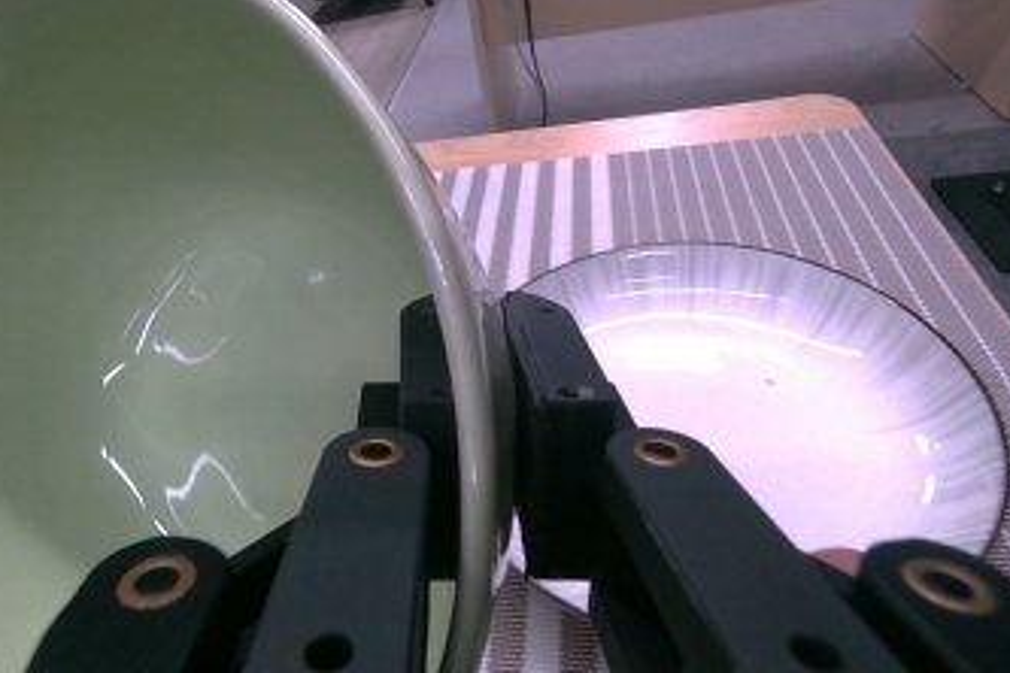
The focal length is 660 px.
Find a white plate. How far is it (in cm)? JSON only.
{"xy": [765, 359], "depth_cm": 27.1}
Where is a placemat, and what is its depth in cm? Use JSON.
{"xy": [808, 195], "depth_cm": 35.9}
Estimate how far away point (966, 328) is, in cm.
27.0
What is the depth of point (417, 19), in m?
2.858
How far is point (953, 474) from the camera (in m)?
0.205
